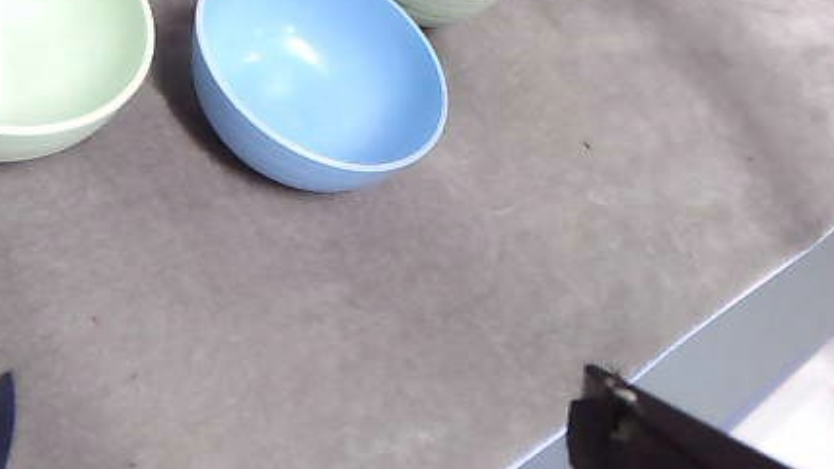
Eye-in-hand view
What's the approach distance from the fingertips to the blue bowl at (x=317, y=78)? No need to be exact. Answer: Around 37cm
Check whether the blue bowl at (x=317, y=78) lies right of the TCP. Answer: Yes
